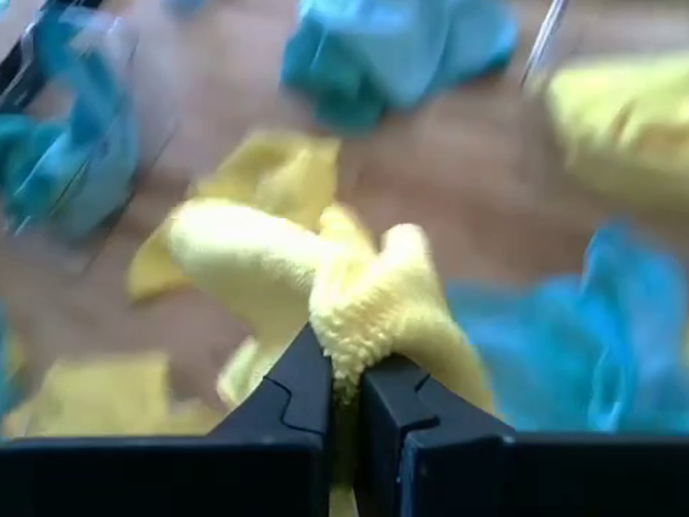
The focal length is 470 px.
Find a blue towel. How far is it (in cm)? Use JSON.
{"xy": [379, 52], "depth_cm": 42.0}
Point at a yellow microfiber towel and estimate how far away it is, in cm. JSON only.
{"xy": [648, 112], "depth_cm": 30.7}
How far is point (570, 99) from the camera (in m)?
0.363
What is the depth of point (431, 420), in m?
0.062
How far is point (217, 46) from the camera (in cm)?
56.0
